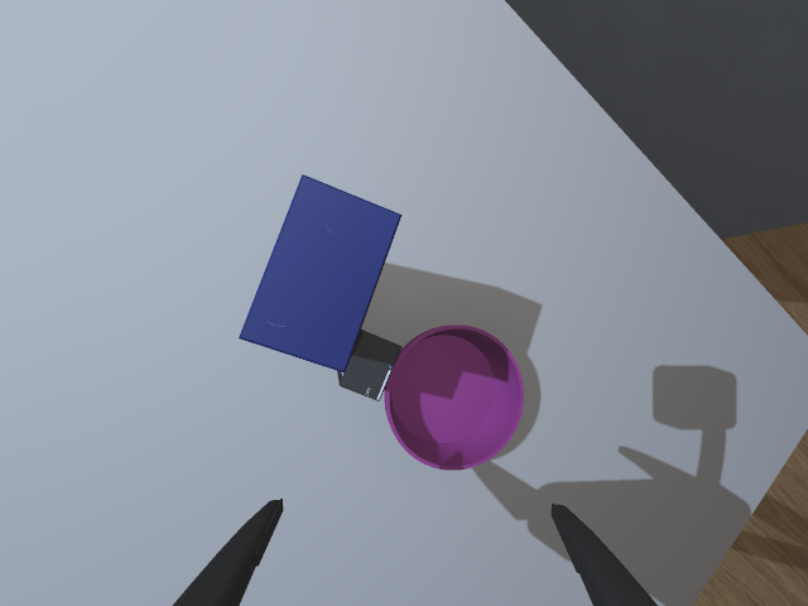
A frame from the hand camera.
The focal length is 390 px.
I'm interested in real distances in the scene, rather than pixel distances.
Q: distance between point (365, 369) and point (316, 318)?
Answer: 3.2 in
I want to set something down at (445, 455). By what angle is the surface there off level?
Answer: 79 degrees
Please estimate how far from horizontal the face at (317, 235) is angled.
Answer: 0 degrees
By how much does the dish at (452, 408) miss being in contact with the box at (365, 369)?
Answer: 0.3 in
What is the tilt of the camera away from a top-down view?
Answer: 11 degrees
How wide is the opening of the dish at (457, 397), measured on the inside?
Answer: 3.5 in
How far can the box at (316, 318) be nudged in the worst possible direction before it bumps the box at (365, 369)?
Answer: 0.3 in
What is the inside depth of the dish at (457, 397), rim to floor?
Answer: 1.2 in
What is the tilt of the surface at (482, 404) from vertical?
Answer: 89 degrees
